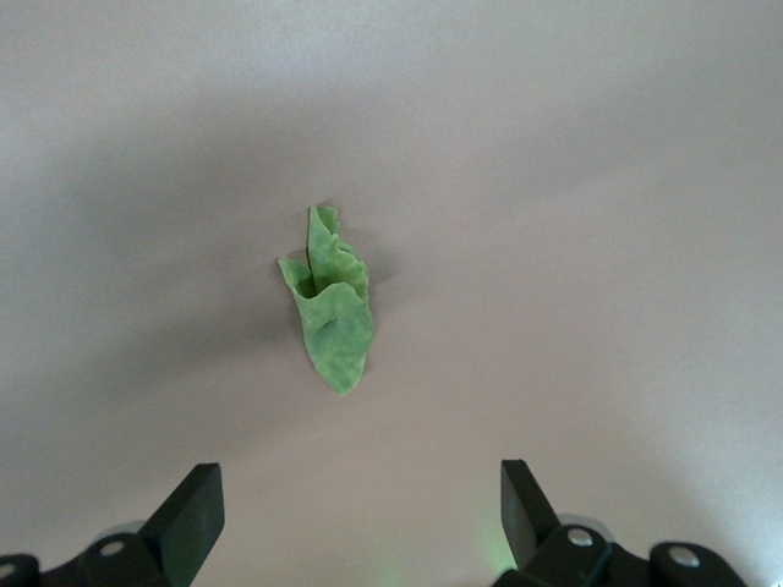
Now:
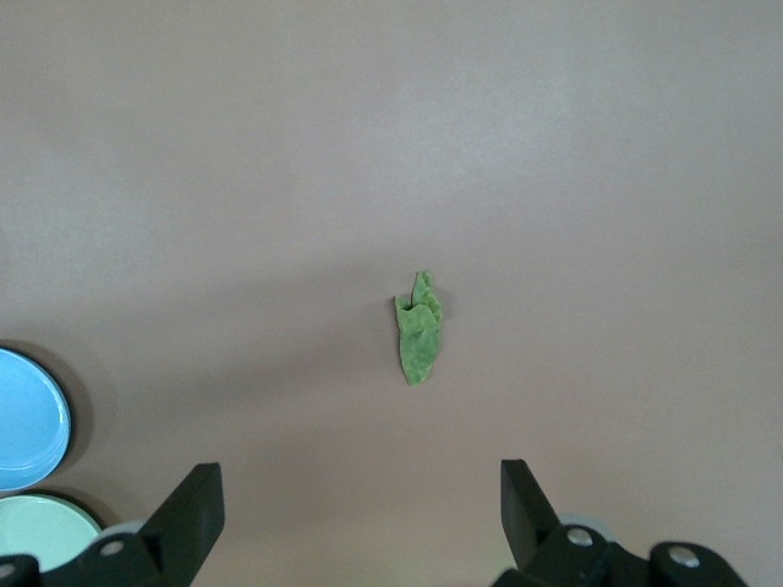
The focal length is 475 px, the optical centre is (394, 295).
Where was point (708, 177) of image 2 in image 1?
out of view
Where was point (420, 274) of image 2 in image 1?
[314, 211]
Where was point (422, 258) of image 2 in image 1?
[311, 182]
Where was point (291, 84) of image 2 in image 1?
out of view
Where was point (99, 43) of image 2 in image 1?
out of view
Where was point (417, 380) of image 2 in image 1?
[347, 386]
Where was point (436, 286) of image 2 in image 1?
[347, 228]
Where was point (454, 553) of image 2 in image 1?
[442, 563]
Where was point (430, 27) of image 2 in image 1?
out of view
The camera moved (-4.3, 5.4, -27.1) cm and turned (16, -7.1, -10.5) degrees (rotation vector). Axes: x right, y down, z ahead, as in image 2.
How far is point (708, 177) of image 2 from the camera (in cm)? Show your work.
Match in image 1: out of view, so can't triangulate
Depth by eye ≈ 56.0 cm
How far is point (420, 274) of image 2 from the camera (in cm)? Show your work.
Match in image 1: (314, 211)
Lens distortion: small
Without the rotation = (314, 211) rotated by (-16, 7.1, 10.5) degrees = (378, 337)
Disparity in y = 337 - 274 = 63 px
Pixels from centre = 337 - 295 = 42 px
Depth = (focal length · move down - pixels from centre · move ahead) / disparity = (475 · 5.4 - 42 · (-27.1)) / 63 = (2565 - (-1138.2)) / 63 = 3703.2 / 63 = 58.8 cm
